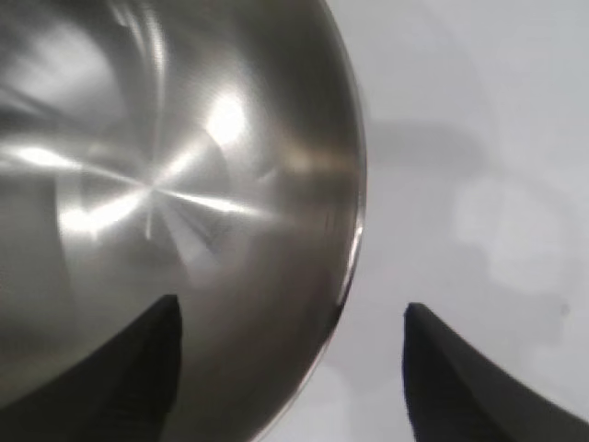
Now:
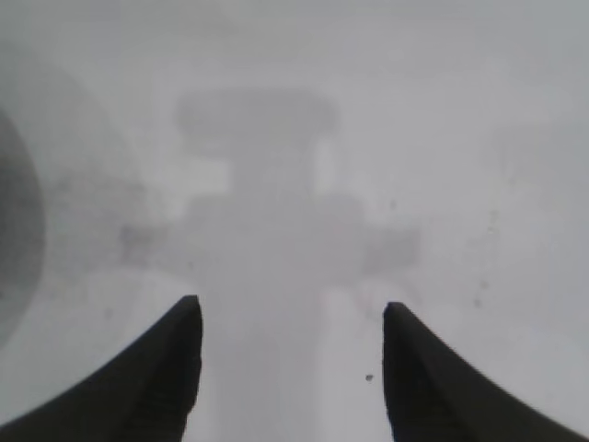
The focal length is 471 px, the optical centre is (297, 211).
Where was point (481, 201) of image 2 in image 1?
out of view
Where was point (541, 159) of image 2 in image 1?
out of view
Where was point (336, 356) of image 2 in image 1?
out of view
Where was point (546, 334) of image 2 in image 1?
out of view
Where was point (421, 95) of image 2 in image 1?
out of view
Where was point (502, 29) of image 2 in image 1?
out of view
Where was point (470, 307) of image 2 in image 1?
out of view
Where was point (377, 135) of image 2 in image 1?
[548, 228]
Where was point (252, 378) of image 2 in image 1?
out of view
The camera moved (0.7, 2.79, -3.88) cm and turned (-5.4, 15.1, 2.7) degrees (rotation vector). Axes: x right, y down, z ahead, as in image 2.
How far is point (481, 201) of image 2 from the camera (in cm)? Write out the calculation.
Same point in image 1: out of view, so can't triangulate
Depth by eye ≈ 29.7 cm
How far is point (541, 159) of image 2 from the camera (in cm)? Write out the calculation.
Same point in image 1: out of view, so can't triangulate
Depth by eye ≈ 29.8 cm
